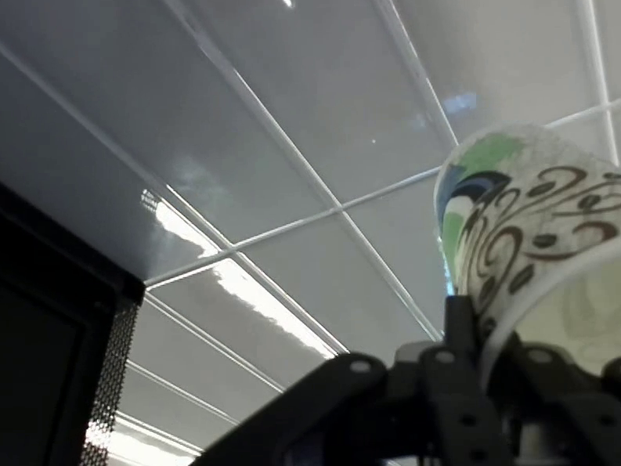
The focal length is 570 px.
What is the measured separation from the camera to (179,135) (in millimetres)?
405

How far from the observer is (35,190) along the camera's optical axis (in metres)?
0.443

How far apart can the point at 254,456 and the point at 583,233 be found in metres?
0.094

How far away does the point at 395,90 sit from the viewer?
14.78 inches

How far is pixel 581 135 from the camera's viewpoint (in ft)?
1.318

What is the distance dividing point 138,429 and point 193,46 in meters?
0.572

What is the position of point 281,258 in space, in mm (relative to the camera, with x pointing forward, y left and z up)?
(504, 24, -23)

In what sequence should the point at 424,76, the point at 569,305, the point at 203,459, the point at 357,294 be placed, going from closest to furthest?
1. the point at 203,459
2. the point at 569,305
3. the point at 424,76
4. the point at 357,294

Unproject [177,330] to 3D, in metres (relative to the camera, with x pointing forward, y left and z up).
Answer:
(0.587, 0.132, -0.098)

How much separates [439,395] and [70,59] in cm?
33.4

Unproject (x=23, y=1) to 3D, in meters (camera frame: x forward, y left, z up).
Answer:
(0.335, 0.154, 0.126)

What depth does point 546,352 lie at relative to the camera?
127mm

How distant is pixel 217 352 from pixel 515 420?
52.1 cm

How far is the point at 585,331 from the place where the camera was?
0.186 metres

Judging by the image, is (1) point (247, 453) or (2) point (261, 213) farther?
(2) point (261, 213)

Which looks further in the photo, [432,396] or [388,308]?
[388,308]

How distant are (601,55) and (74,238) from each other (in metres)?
0.409

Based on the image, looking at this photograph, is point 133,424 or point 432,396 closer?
point 432,396

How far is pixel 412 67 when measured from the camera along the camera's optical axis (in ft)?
1.187

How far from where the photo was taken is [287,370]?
25.39 inches

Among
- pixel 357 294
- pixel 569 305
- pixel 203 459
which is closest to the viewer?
pixel 203 459

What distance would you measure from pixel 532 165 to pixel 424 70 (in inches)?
8.05

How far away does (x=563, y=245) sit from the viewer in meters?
0.137
